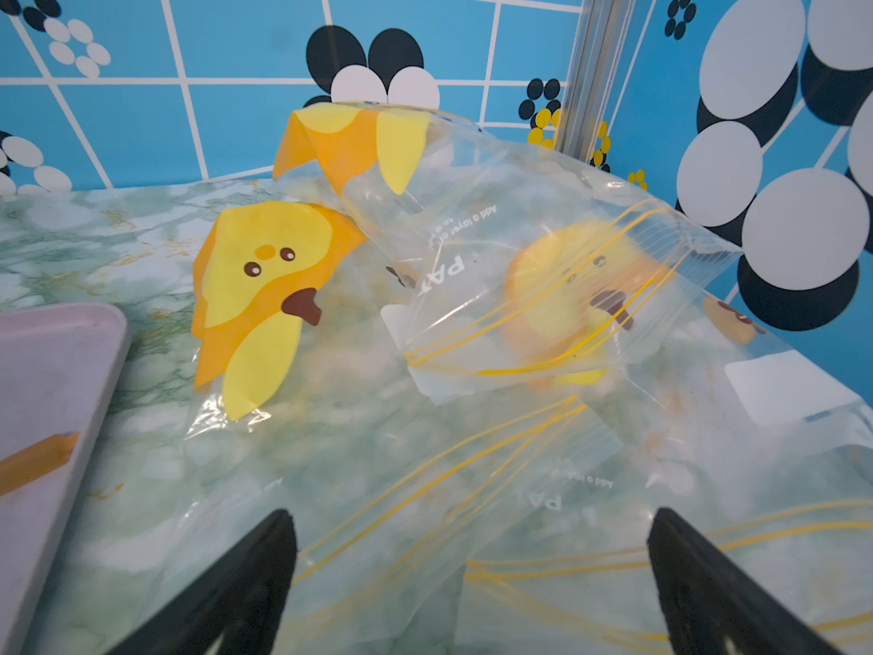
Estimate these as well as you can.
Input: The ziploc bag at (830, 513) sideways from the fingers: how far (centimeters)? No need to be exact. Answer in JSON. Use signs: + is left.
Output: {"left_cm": -18}
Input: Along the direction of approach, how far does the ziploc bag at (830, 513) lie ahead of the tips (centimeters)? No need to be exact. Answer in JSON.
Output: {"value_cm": 6}
